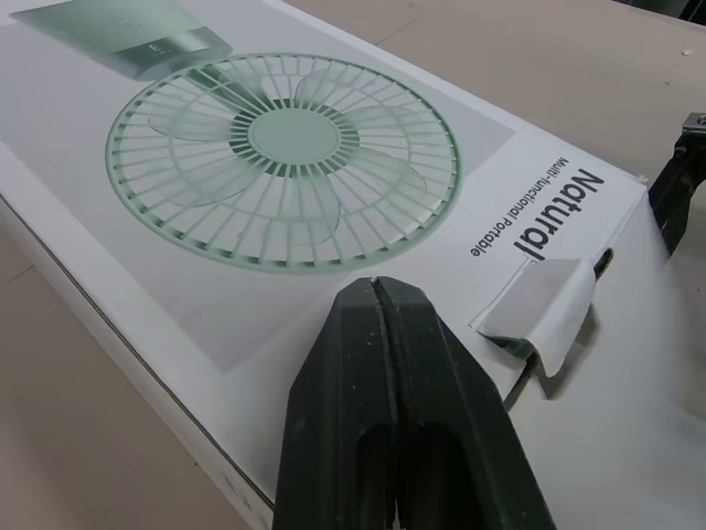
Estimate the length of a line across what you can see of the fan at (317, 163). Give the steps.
Real size ≈ 10.6 cm
Edges: (107, 163), (458, 163)
Apparent size = 458 - 107 = 351 px
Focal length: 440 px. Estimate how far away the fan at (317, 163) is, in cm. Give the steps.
Depth = focal length * real size / apparent size = 440 * 10.6 / 351 = 13.3 cm
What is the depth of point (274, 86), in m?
0.15
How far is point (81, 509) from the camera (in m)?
0.14
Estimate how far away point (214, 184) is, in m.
0.12
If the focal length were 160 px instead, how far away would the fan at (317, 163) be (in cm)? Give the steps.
Depth = focal length * real size / apparent size = 160 * 10.6 / 351 = 4.8 cm
